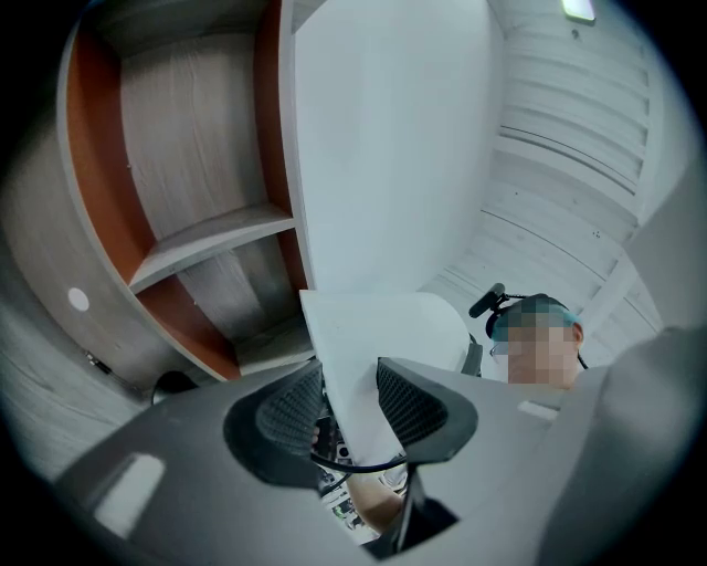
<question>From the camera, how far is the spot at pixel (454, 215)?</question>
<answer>That's 82.7 centimeters.</answer>
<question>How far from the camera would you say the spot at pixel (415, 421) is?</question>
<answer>The camera is 6.8 centimeters from the spot at pixel (415, 421).</answer>
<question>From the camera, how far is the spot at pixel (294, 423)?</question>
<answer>Estimated at 7.4 centimeters.</answer>
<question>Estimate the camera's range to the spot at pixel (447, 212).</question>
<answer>It's roughly 76.4 centimeters from the lens.</answer>
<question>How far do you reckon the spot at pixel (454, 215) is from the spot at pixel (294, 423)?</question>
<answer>About 106.8 centimeters apart.</answer>
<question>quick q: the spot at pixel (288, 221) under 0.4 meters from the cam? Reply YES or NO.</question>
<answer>YES</answer>
